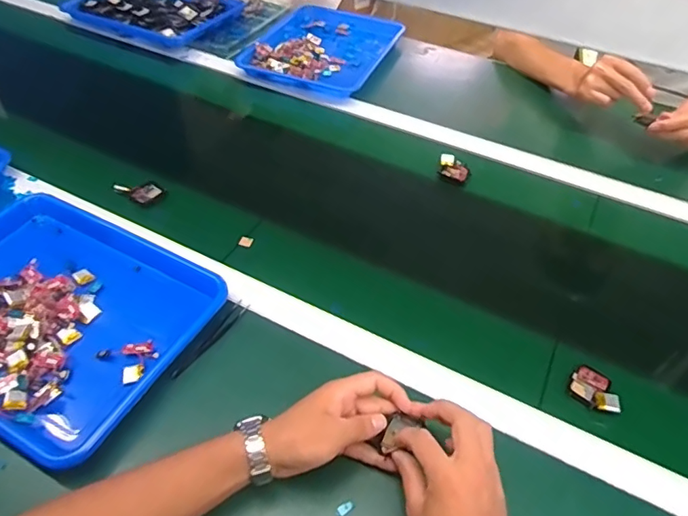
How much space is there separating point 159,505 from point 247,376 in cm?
19.6

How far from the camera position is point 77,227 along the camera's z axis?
66.0 cm

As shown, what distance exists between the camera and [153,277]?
609mm

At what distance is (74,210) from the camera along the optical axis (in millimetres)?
662

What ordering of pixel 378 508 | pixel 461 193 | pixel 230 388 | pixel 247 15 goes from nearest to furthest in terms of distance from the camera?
1. pixel 378 508
2. pixel 230 388
3. pixel 461 193
4. pixel 247 15

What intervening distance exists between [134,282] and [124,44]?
68.5 centimetres

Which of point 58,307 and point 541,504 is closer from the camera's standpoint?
point 541,504

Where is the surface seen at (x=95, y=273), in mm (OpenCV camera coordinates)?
(-300, 19, 620)

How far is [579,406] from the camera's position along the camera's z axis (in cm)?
53.3

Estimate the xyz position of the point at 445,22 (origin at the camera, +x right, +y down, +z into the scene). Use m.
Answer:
(0.437, -1.012, 2.214)

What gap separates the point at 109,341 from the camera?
0.558 m

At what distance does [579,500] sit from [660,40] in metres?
0.395

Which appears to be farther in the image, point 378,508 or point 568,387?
point 568,387

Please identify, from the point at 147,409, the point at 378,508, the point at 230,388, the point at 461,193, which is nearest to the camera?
the point at 378,508

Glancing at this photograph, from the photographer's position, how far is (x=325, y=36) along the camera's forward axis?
1071mm

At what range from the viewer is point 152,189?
0.720 meters

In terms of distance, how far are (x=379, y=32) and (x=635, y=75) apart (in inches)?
20.20

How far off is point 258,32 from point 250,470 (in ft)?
2.920

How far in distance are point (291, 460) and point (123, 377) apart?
0.692 feet

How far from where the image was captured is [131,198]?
2.332ft

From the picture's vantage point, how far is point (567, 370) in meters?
0.556

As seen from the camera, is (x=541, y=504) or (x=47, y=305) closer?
(x=541, y=504)

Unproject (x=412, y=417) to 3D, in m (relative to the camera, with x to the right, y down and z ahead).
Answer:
(0.062, 0.144, 0.464)
